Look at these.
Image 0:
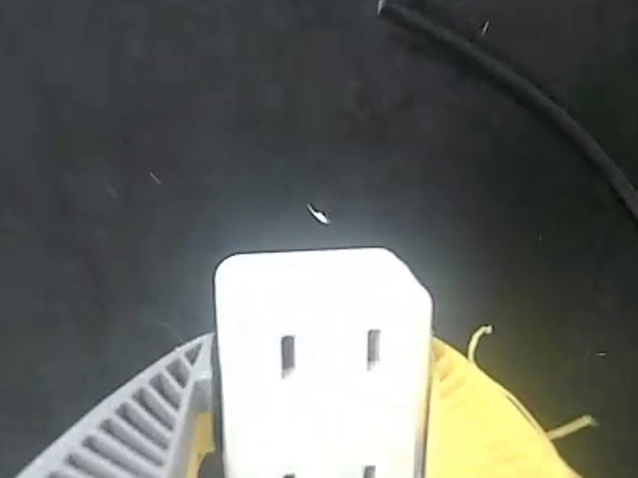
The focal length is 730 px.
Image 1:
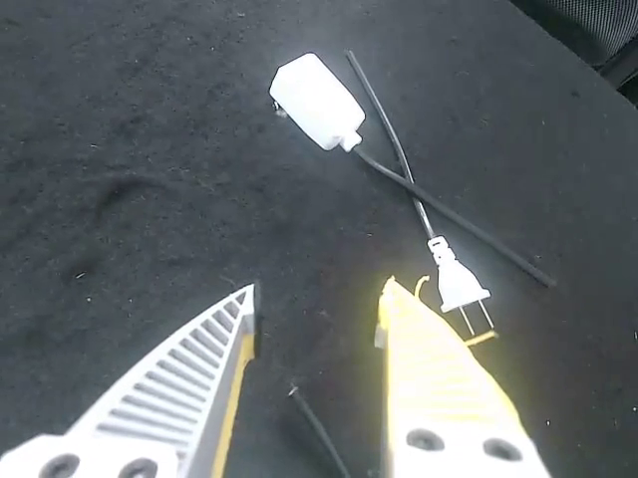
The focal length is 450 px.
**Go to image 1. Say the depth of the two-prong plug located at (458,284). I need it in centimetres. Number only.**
24.3

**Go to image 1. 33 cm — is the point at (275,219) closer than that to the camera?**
yes

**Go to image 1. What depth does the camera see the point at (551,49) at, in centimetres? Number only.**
38.3

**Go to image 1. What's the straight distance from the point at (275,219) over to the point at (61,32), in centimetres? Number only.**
16.0

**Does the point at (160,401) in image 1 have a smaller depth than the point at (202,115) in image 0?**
yes

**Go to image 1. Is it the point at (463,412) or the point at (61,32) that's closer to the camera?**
point at (463,412)

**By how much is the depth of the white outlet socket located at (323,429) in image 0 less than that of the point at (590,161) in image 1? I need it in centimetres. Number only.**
20.4

